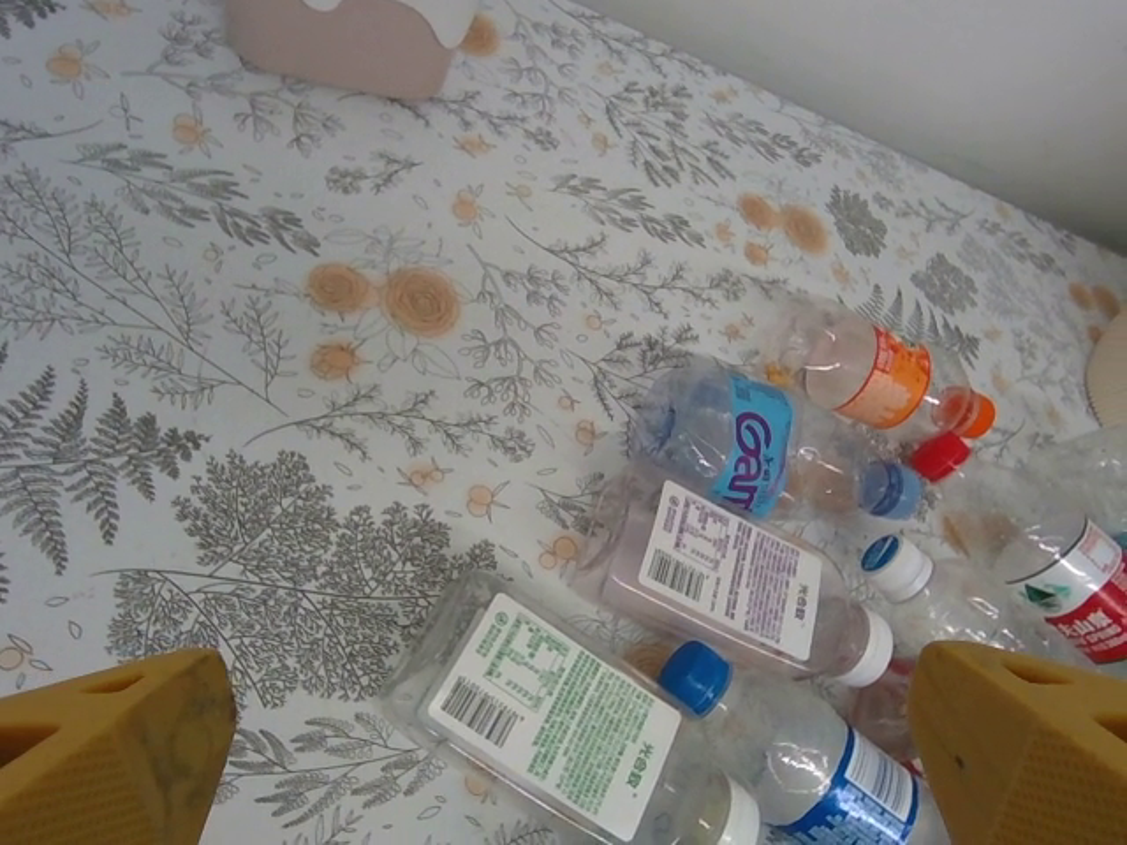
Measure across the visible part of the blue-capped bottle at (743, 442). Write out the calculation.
Physical size ≈ 16.8 cm
Edges: (643, 399), (912, 515)
Size in pixels = √((912 − 643)² + (515 − 399)²) = 293 px
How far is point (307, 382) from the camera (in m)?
0.314
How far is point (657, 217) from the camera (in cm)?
44.0
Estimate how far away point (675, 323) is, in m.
0.414
